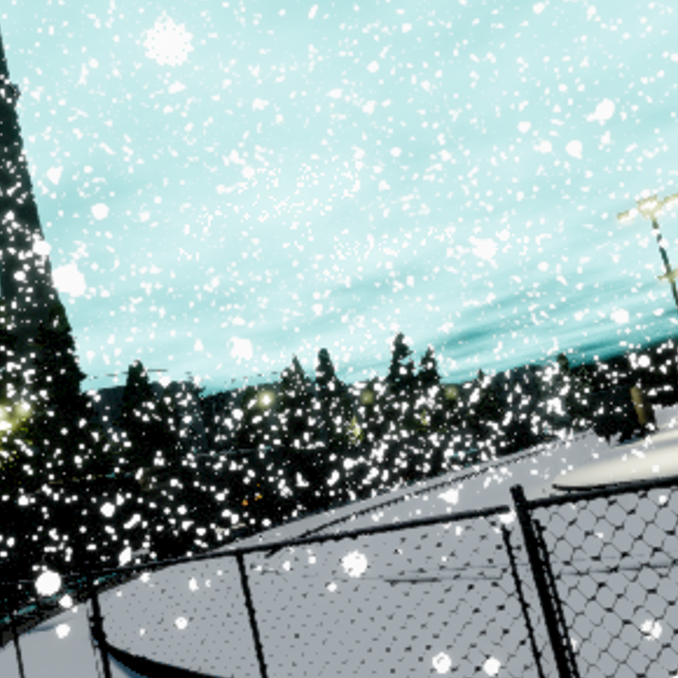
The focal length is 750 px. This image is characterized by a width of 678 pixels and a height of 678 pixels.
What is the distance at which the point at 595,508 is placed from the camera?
21101 mm

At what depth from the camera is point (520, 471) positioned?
1962 inches

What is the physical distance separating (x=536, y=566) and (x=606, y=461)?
34.0 meters

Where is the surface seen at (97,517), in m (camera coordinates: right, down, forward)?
(-12.58, 9.44, 37.79)

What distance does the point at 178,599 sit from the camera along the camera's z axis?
19300 mm

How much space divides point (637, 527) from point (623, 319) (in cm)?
1318

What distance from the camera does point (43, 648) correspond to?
56.5ft

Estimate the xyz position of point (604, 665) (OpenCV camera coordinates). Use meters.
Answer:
(2.45, 3.06, 6.83)

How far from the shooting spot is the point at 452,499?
8607 millimetres

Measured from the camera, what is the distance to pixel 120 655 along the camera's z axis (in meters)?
13.5

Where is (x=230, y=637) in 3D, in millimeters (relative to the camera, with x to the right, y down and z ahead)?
(-1861, 5113, 12327)

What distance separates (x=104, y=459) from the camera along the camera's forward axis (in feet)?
154

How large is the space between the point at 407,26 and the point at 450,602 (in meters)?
9.77

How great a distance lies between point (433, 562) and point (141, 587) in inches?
480

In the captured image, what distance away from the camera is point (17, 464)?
41.5m

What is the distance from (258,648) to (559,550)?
12223 mm

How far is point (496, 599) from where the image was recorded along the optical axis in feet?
34.9
